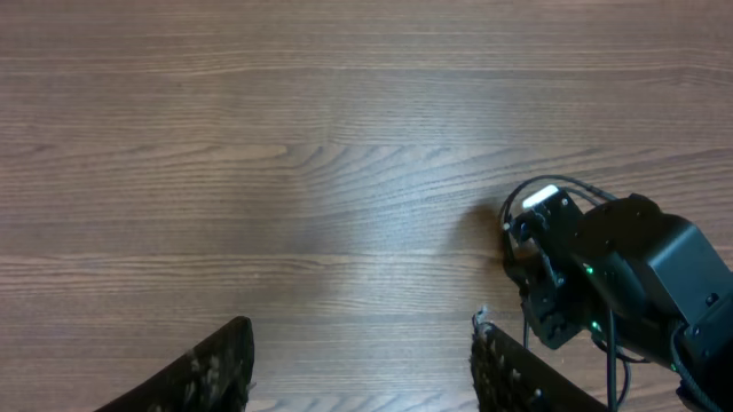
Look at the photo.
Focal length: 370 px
Operator: From this vantage point, how far off is point x=47, y=372?
A: 40 cm
B: 20 cm
C: 5 cm
D: 10 cm
Robot: A
Operator: Tell me how far it is between point x=47, y=372 and point x=573, y=100.
A: 67 cm
B: 23 cm
C: 114 cm
D: 39 cm
Robot: A
Operator: Can you measure point x=711, y=151 to point x=432, y=195?
A: 66 cm
B: 36 cm
C: 123 cm
D: 229 cm
Robot: B
Operator: Give the depth of point x=573, y=100 relative to the camera.
A: 45 cm
B: 92 cm
Robot: A
Operator: Along the viewing direction, how far away is point x=641, y=391?
A: 27 cm
B: 16 cm
C: 10 cm
D: 44 cm
Robot: D
Operator: What is the depth value of point x=399, y=304?
A: 23 cm
B: 7 cm
C: 13 cm
D: 42 cm
Robot: D
Operator: Tell me if point x=432, y=195 is beyond 20 cm from the camera.
A: Yes
B: No
Robot: A
Operator: dist point x=266, y=151 to point x=641, y=391?
A: 557 cm
B: 53 cm
C: 115 cm
D: 254 cm
Robot: B
